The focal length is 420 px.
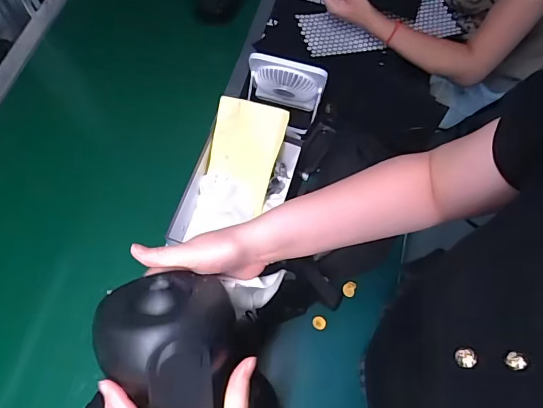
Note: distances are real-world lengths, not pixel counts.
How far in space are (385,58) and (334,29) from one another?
11.8cm

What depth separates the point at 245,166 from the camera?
2.237ft

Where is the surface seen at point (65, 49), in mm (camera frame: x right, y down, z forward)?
(-482, -361, 963)

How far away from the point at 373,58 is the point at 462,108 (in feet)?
1.039

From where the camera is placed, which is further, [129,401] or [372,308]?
[372,308]

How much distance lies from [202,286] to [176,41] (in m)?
0.900

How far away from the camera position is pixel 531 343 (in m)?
0.240

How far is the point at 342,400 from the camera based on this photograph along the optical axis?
0.612 metres

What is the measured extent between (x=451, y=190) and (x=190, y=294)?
0.256 metres

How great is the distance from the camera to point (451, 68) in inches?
32.02

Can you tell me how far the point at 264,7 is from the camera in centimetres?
91.1

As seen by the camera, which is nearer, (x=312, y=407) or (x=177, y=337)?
(x=177, y=337)

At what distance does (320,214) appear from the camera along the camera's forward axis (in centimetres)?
40.2

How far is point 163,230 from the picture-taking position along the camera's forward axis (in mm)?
1139

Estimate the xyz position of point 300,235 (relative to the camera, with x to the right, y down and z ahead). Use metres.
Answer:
(0.028, 0.030, 0.401)

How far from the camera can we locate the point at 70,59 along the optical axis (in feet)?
3.231

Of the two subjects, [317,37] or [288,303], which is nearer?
[288,303]

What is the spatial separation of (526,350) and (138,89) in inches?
42.47

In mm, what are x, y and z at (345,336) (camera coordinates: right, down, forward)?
(114, 204, 651)

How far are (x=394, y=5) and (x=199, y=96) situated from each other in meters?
0.555

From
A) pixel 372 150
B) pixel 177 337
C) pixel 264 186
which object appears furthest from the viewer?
pixel 372 150

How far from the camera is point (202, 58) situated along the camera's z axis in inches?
44.48

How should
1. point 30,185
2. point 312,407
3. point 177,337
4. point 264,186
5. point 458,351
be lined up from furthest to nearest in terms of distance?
1. point 30,185
2. point 264,186
3. point 312,407
4. point 177,337
5. point 458,351
